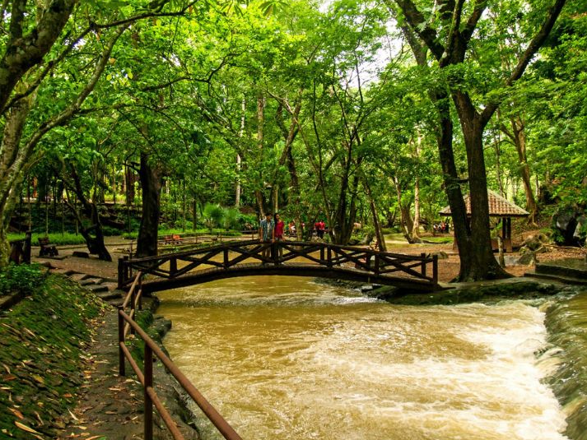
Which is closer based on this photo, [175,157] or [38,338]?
[38,338]

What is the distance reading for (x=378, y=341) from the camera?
933 cm

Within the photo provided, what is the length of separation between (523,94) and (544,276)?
19.0 feet

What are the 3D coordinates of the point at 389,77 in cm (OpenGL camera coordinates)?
(322, 481, -1455)

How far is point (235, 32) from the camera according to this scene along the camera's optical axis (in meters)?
12.7

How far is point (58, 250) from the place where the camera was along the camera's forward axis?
20517 mm

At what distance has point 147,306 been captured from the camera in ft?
36.3

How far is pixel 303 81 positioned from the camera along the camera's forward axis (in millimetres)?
15001

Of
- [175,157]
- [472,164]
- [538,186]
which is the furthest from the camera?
[538,186]

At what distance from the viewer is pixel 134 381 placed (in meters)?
5.42

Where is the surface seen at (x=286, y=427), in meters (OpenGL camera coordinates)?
(-0.09, -2.74, -5.53)

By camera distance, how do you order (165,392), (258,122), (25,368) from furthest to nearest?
1. (258,122)
2. (165,392)
3. (25,368)

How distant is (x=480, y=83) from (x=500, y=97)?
0.68 m

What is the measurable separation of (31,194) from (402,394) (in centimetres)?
3726

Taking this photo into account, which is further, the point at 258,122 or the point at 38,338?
the point at 258,122

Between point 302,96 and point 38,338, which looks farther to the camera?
point 302,96

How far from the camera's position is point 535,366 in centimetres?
771

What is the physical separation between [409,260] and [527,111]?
5223mm

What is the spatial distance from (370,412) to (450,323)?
5.49m

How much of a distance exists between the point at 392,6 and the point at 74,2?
13.2m

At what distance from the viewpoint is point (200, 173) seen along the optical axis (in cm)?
1273

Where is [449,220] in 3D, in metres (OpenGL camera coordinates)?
(15.10, -0.09, -42.08)

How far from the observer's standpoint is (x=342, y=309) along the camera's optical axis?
12714 mm
